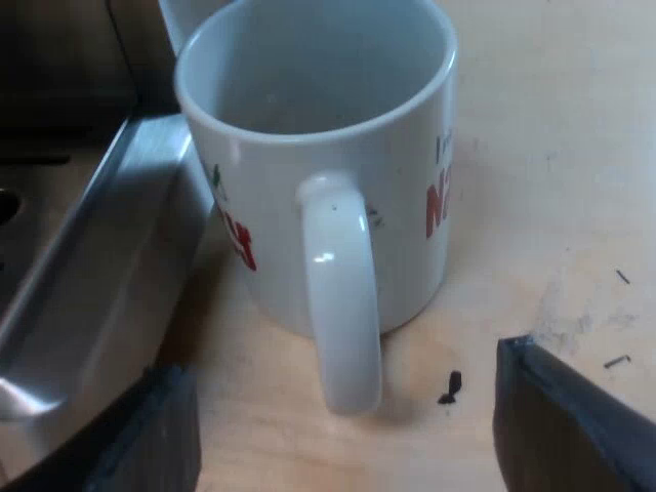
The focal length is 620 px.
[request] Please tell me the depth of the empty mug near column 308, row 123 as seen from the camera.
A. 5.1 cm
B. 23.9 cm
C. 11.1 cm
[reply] B. 23.9 cm
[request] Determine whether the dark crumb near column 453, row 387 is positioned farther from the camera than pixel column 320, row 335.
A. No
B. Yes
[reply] B. Yes
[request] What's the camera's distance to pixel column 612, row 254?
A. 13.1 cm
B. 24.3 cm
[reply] B. 24.3 cm
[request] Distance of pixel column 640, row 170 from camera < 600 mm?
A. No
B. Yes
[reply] B. Yes
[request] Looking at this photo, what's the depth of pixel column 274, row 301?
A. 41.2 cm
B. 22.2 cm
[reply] B. 22.2 cm
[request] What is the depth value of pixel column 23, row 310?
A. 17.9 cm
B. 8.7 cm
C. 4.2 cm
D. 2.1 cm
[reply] A. 17.9 cm
